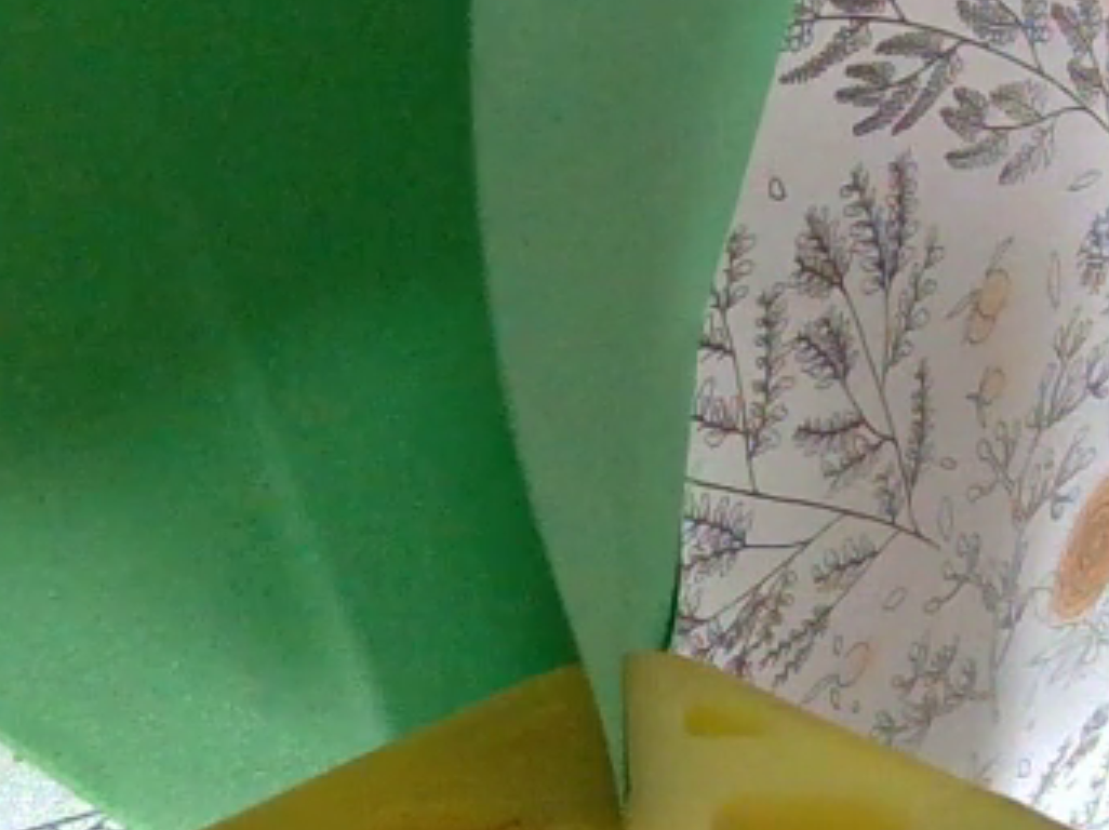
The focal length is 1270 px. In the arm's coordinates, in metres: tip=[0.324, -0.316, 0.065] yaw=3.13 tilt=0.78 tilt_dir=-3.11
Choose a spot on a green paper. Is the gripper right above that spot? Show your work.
Green paper: pixel (186, 510)
Spot straight below the gripper: (317, 498)
Gap right in the picture ≈ -0.012 m
Gap up in the picture ≈ 0.004 m
Picture right, in the arm's axes = (cos(yaw), sin(yaw)) = (cos(3.13), sin(3.13)) = (-1.000, 0.012)
Picture up, in the arm's axes = (-sin(yaw), cos(yaw)) = (-0.012, -1.000)
Move = gap right * picture right + gap up * picture up = -0.012 * (-1.000, 0.012) + 0.004 * (-0.012, -1.000) = (0.012, -0.004) m
New position = tip + move = (0.324, -0.316) + (0.012, -0.004) = (0.336, -0.320) m
Distance to move = sqrt(0.012^2 + (-0.004)^2) = 0.013 m
Lined up (within 0.02 m)? 0.013 < 0.02, so yes
